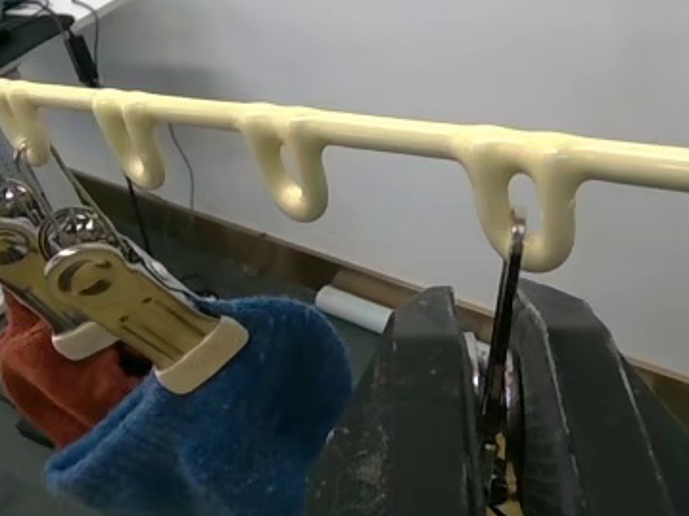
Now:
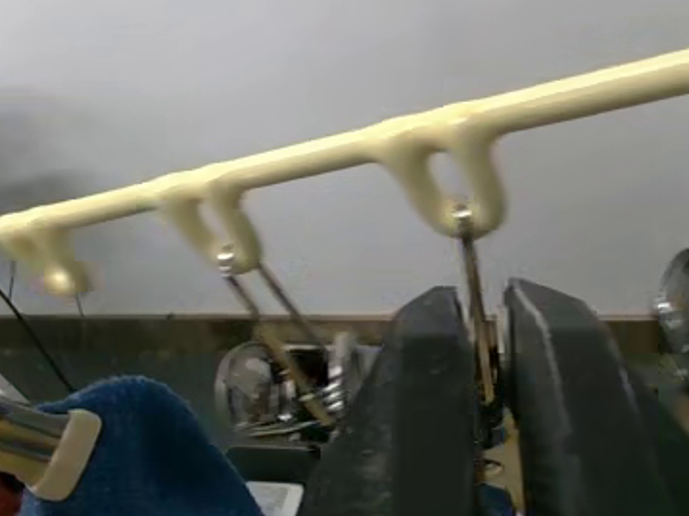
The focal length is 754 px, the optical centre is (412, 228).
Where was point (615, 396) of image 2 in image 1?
on the gripper
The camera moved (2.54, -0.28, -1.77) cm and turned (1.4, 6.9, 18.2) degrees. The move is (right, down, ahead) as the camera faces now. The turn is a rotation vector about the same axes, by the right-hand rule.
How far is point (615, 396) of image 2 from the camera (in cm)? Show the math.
In image 1: it moves with the camera, so can't triangulate
Estimated depth ~ 7.3 cm
